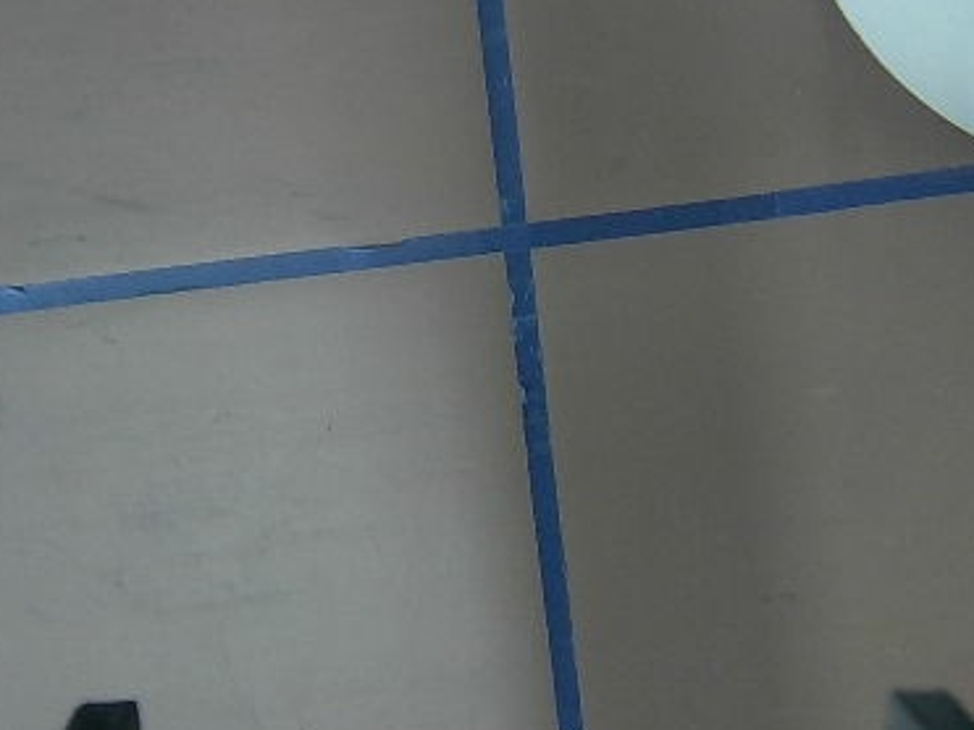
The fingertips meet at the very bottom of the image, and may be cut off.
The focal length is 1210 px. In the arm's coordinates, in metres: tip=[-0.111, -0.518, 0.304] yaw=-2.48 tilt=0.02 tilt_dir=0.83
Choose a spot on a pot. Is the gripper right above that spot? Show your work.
Pot: at (954, 48)
Where the gripper would land: (461, 351)
Gap right in the picture ≈ 0.144 m
Gap up in the picture ≈ 0.105 m
Picture right, in the arm's axes = (cos(yaw), sin(yaw)) = (cos(-2.48), sin(-2.48)) = (-0.789, -0.614)
Picture up, in the arm's axes = (-sin(yaw), cos(yaw)) = (0.614, -0.789)
Move = gap right × picture right + gap up × picture up = 0.144 × (-0.789, -0.614) + 0.105 × (0.614, -0.789) = (-0.049, -0.171) m
Goal = tip + move = (-0.111, -0.518) + (-0.049, -0.171) = (-0.160, -0.689) m
Distance to move = √((-0.049)² + (-0.171)²) = 0.178 m
Lined up (within 0.02 m)? 0.178 ≥ 0.02, so no
